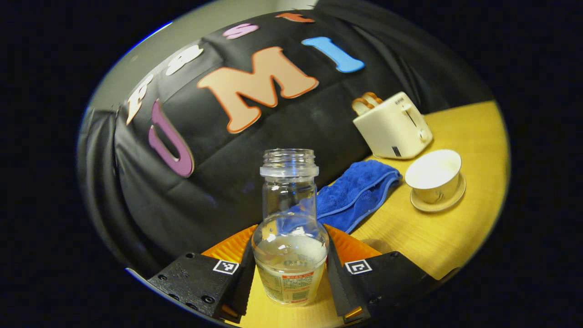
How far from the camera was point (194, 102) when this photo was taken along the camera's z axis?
1.322 ft

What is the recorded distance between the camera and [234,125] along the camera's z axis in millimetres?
424

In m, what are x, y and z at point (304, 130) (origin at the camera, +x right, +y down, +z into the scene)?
(0.046, -0.124, 0.444)

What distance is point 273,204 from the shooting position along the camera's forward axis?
0.093 m

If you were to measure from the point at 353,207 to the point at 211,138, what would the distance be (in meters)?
0.467

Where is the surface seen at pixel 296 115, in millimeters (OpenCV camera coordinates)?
(19, -182, 434)

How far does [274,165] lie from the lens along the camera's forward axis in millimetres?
90

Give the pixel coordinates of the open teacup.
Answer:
(434,179)

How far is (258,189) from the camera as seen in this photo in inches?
18.82

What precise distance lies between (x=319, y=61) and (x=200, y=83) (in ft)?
1.529

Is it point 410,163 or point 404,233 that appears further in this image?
point 410,163

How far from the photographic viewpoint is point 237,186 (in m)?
0.470

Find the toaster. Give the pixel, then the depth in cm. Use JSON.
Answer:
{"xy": [392, 126], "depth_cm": 25.6}

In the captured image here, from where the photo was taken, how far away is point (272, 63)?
0.399 m

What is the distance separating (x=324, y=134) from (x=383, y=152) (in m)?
0.198

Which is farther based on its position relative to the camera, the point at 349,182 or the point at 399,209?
the point at 349,182

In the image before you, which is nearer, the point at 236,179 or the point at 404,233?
the point at 404,233

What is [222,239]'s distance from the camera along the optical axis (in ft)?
1.659

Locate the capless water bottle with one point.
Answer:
(289, 246)

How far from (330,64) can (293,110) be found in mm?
272
